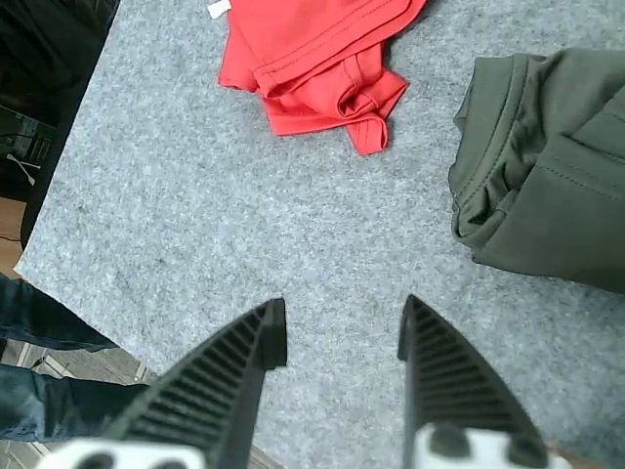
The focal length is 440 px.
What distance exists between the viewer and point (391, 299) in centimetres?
27.0

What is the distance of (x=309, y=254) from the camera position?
298 millimetres

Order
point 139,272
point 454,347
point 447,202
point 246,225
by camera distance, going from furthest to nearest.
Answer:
point 139,272
point 246,225
point 447,202
point 454,347

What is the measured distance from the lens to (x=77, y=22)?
89.2 centimetres

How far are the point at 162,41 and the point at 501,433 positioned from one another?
0.404 metres

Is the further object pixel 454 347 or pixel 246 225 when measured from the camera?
pixel 246 225

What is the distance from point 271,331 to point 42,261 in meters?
0.377

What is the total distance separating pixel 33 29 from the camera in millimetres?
864

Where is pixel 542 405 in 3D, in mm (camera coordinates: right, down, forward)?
(119, 87, 227)

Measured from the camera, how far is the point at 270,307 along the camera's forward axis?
12.7 cm

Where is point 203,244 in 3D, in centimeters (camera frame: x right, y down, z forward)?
(-8.2, 0.7, 33.7)

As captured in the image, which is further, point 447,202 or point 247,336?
point 447,202

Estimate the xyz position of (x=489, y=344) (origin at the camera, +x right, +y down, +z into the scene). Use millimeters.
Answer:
(99, 60, 243)

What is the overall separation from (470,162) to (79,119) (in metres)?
0.359

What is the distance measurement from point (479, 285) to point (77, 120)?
385 mm

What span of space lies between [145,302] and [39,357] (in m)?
1.324

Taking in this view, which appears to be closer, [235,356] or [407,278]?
[235,356]

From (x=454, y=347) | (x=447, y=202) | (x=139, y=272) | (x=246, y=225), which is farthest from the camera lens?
(x=139, y=272)

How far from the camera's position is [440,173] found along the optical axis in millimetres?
268

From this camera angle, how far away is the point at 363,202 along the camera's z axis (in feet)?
0.940

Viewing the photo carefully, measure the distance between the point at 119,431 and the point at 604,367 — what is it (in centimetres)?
23.0

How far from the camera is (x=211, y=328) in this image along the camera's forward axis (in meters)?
0.323

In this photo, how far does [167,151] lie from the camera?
0.366 m
